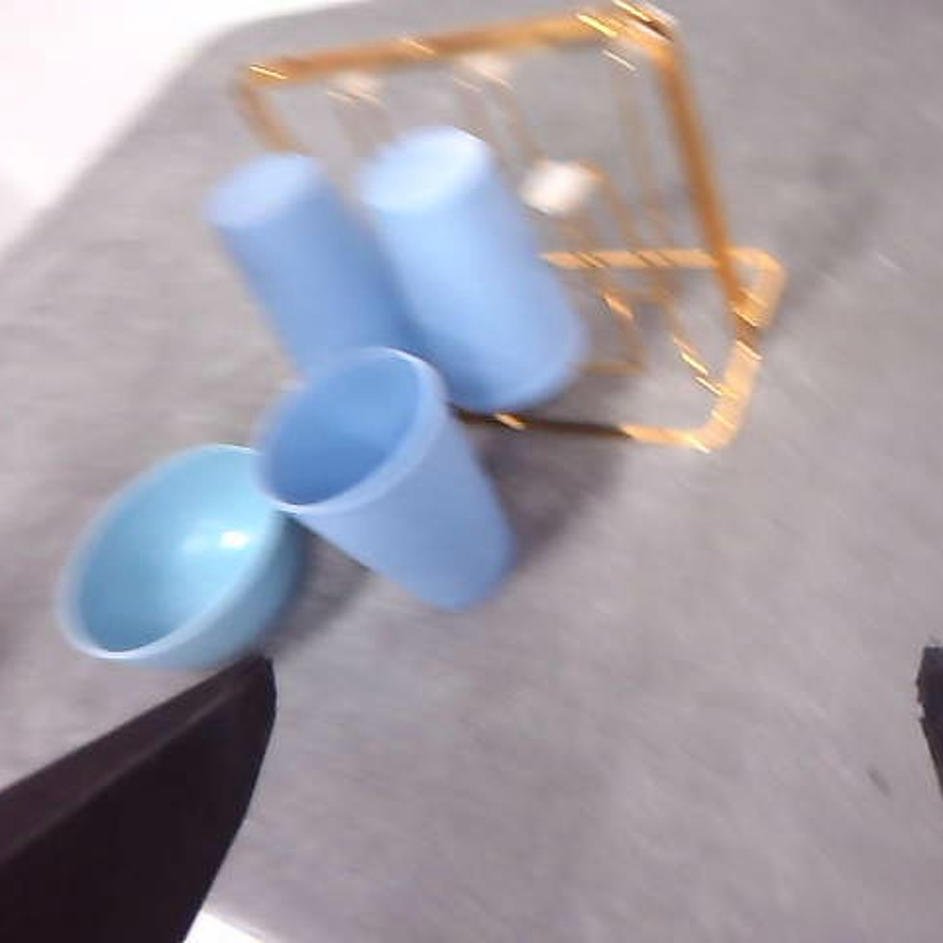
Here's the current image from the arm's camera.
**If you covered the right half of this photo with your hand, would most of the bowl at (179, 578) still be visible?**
yes

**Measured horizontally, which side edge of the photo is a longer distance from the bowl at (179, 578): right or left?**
right

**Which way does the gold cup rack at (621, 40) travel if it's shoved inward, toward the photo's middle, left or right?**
left

